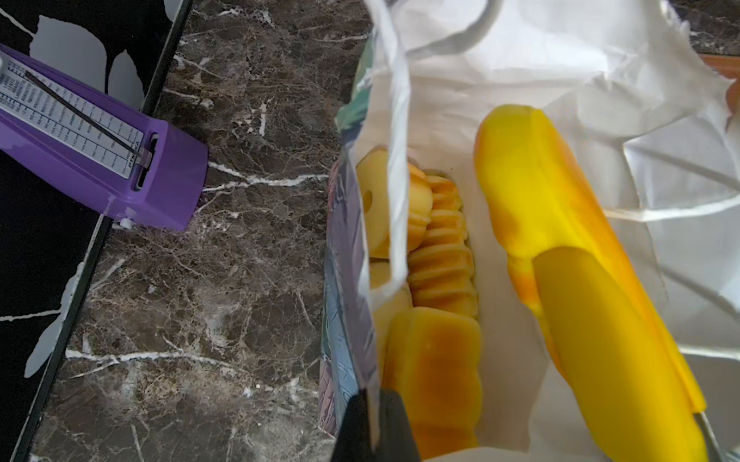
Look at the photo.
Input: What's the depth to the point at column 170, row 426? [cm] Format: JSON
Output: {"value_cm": 35}
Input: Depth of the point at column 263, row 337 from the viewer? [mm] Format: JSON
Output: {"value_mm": 362}
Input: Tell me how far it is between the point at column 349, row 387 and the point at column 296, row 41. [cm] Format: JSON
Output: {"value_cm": 44}
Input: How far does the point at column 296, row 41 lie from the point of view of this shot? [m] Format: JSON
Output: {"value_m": 0.43}
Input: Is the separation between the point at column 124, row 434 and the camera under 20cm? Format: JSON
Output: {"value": false}
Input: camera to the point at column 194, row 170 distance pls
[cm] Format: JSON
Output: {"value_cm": 38}
